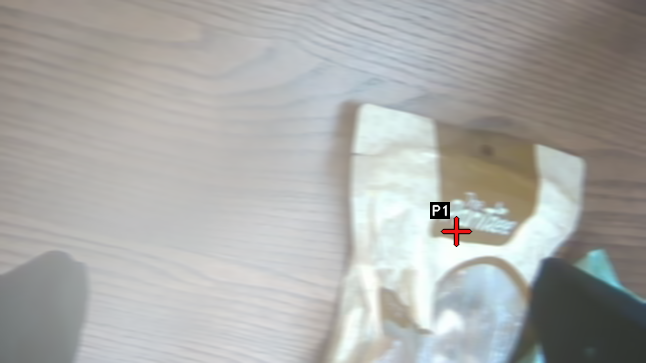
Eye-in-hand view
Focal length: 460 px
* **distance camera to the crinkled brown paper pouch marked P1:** 0.240 m
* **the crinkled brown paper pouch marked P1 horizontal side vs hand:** right
